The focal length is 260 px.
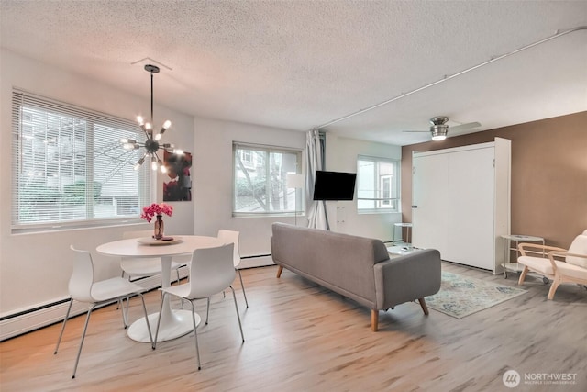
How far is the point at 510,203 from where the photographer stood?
4699 millimetres

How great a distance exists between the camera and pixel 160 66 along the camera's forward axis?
265 centimetres

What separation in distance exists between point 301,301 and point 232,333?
39.6 inches

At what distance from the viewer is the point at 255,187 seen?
4934 mm

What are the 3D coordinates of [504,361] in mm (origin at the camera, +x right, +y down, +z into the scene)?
(1631, 1274, 2033)

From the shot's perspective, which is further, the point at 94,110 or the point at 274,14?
the point at 94,110

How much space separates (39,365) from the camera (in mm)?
1964

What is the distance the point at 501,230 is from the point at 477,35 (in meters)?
3.52

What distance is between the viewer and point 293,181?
466 centimetres

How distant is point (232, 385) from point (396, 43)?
9.55ft

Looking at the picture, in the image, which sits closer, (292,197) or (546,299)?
(546,299)

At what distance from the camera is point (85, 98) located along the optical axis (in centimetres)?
295

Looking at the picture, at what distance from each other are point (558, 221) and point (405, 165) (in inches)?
122

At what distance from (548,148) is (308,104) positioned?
4000 millimetres

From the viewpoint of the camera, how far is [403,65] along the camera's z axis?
2.63 meters

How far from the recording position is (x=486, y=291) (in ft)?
11.4

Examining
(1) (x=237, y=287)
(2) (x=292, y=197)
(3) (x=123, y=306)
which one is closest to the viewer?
(3) (x=123, y=306)

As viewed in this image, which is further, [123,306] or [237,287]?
[237,287]

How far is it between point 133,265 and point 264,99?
2.55 metres

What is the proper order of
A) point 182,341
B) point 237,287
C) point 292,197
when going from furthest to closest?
1. point 292,197
2. point 237,287
3. point 182,341

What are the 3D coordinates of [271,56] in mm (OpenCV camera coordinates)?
(-210, -1304, 2465)

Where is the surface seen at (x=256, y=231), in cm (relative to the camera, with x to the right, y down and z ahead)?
(-68, 66, 483)

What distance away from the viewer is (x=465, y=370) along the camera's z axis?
1.92m
